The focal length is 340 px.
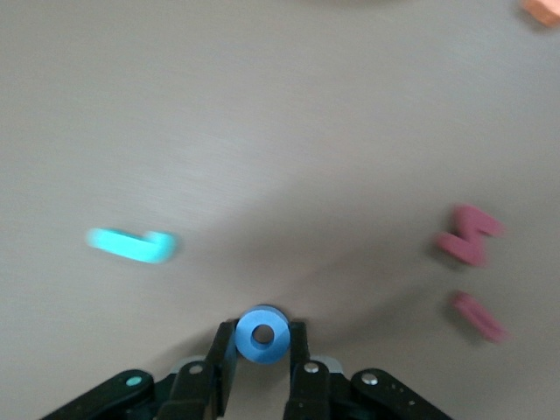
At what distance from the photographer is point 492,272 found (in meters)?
0.166

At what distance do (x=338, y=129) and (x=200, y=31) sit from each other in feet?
0.264

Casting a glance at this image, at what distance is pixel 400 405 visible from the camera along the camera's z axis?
0.095 metres

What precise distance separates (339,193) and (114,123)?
0.111 meters

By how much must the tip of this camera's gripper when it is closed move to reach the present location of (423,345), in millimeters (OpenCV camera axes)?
(79, 2, 0)

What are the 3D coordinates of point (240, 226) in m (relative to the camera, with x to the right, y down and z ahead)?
(-0.020, 0.006, 0.161)

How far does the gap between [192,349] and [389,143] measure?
13.7 centimetres

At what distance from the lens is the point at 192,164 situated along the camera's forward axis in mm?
160

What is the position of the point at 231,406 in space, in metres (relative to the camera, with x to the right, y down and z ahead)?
(-0.025, 0.092, 0.161)

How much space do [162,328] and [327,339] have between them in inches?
3.10

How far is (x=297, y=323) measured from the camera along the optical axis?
0.513 feet

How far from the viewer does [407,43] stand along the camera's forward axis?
16.4 centimetres

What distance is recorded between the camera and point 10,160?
0.512 feet

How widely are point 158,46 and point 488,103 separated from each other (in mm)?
162

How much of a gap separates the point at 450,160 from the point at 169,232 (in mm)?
140

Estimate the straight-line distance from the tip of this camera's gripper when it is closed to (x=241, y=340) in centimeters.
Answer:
1.6

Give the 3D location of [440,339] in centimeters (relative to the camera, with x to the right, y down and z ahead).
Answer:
(7.7, 6.2, 16.5)

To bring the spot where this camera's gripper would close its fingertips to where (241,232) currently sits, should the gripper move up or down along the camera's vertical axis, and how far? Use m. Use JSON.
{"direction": "up", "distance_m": 0.054}

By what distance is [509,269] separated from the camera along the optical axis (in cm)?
16.6

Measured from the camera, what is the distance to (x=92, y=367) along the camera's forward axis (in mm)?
158

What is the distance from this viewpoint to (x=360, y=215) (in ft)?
0.536

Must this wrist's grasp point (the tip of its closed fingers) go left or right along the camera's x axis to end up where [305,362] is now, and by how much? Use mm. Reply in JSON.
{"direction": "right", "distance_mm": 19}
